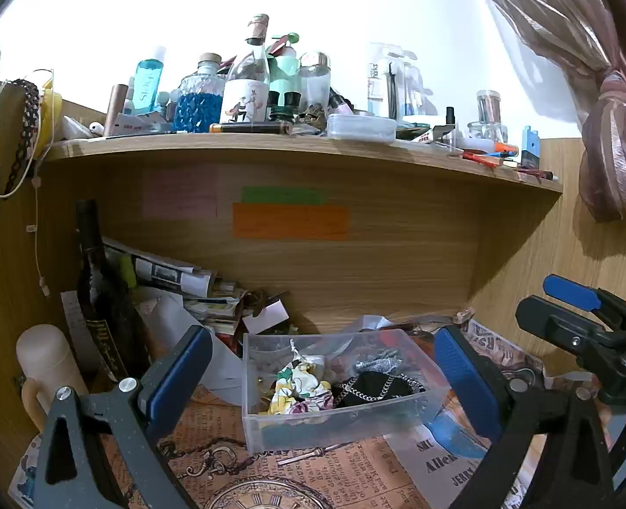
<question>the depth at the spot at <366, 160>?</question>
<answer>284mm.</answer>
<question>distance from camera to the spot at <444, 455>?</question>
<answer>Approximately 231mm.</answer>
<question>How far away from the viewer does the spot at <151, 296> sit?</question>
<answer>The camera is 314mm from the spot at <151, 296>.</answer>
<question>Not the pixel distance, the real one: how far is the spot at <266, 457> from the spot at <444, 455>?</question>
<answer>It's about 215mm.</answer>
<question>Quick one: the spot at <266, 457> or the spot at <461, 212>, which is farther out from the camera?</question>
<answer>the spot at <461, 212></answer>
